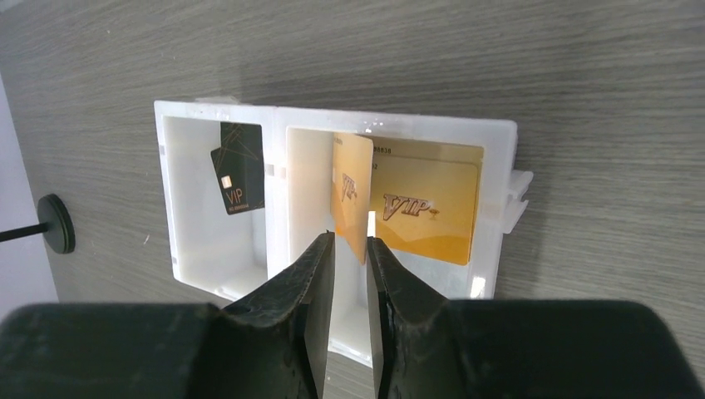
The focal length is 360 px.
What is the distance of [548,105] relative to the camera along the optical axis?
7.53 inches

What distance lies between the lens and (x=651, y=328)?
0.033 meters

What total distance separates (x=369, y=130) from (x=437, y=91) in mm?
81

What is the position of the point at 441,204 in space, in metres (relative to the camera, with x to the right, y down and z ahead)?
(0.045, 0.002, 0.189)

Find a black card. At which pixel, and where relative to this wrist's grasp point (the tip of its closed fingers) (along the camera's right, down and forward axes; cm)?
(239, 171), offset (-8.4, -3.9, 12.4)

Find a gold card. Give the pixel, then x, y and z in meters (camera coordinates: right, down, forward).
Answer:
(428, 207), at (0.040, 0.004, 0.194)

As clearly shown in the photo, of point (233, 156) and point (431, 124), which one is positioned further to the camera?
point (233, 156)

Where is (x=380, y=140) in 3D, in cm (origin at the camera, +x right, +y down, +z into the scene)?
(1.4, -3.4, 20.1)

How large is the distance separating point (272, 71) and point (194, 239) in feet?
0.493

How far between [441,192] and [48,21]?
2.005ft

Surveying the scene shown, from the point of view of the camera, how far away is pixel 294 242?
212 mm

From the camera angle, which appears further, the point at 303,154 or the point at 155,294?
the point at 155,294

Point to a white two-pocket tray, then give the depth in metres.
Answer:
(274, 116), 0.195 metres

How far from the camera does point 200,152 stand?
280mm

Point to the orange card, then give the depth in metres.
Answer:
(354, 190), 0.176 metres

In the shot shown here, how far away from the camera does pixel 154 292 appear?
1.632ft

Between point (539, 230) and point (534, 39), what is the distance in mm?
105

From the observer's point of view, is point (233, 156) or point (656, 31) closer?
point (656, 31)

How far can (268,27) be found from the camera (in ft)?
0.932

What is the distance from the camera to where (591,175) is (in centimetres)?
18.7

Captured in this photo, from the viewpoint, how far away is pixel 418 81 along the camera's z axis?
227 millimetres
